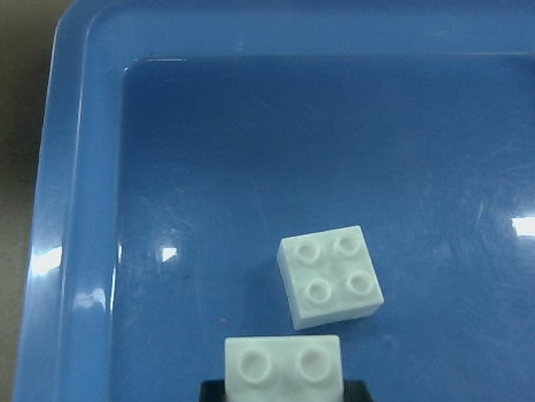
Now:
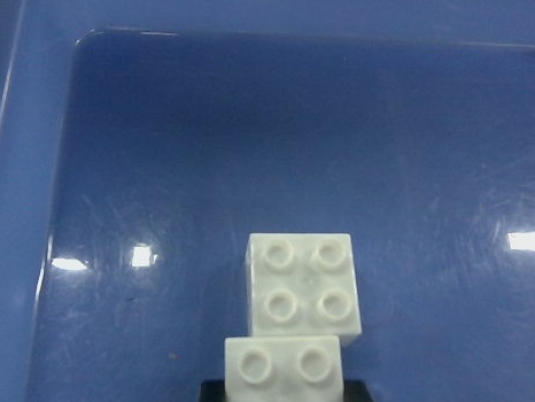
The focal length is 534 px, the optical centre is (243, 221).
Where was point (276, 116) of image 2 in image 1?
[294, 124]
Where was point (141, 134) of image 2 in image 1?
[184, 144]
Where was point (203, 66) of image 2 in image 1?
[231, 84]
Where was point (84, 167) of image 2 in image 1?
[140, 173]
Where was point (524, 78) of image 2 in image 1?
[501, 81]
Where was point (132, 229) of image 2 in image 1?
[183, 222]
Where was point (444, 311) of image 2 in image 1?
[440, 277]
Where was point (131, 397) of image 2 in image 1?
[194, 354]
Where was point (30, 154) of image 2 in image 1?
[98, 165]
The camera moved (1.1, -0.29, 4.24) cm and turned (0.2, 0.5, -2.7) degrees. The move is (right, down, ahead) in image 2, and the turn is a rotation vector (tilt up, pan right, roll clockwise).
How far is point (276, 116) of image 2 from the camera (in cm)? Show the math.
In image 1: (294, 124)
Lens distortion: small
Corrected for the turn = (294, 124) rotated by (-0.2, -0.5, 2.7) degrees = (294, 128)
Parallax in x = 294 − 276 = 18 px
Pixels from centre = 294 − 243 = 51 px
Depth = (focal length × move right − pixels from centre × move ahead) / parallax = (534 × 1.1 − 51 × 4.24) / 18 = (587.4 − 216.24) / 18 = 371.16 / 18 = 20.6 cm
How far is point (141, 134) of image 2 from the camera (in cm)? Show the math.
In image 1: (184, 144)
Lens distortion: small
Corrected for the turn = (184, 144) rotated by (-0.2, -0.5, 2.7) degrees = (183, 143)
Parallax in x = 183 − 141 = 42 px
Pixels from centre = 183 − 243 = -60 px
Depth = (focal length × move right − pixels from centre × move ahead) / parallax = (534 × 1.1 − (-60) × 4.24) / 42 = (587.4 − (-254.4)) / 42 = 841.8 / 42 = 20.0 cm
